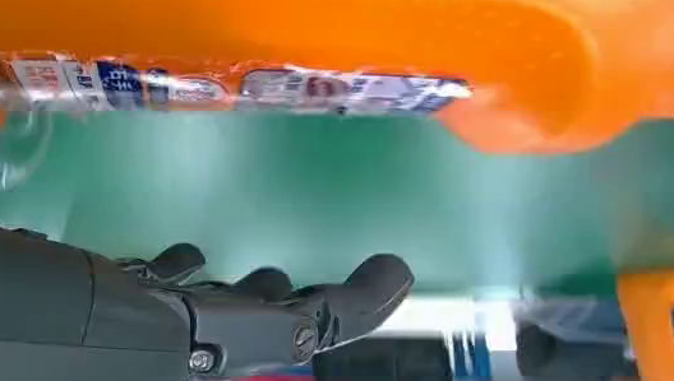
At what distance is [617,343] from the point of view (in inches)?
30.08

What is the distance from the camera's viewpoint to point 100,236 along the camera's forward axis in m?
0.456

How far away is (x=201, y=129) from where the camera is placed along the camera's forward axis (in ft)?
0.925

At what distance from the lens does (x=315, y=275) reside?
1.975 feet
